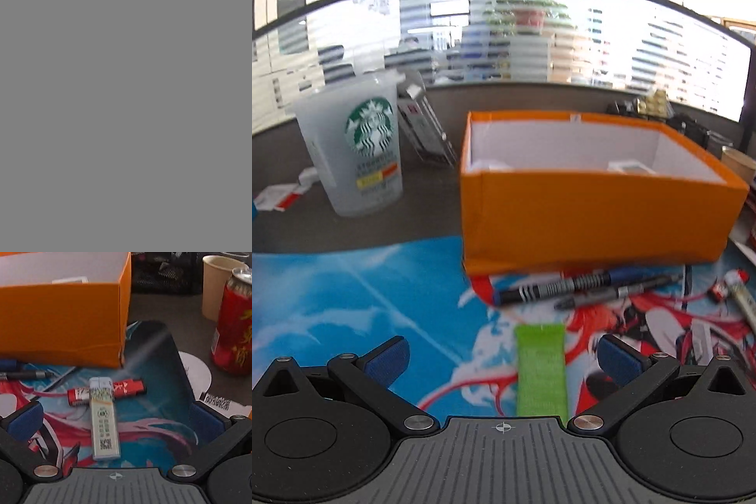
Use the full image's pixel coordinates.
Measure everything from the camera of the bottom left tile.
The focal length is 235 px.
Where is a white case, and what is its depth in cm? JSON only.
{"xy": [103, 419], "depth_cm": 19.9}
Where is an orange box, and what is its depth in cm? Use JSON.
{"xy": [28, 315], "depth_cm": 23.4}
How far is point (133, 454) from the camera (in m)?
0.18
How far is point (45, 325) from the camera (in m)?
0.24
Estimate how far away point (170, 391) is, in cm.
24.0
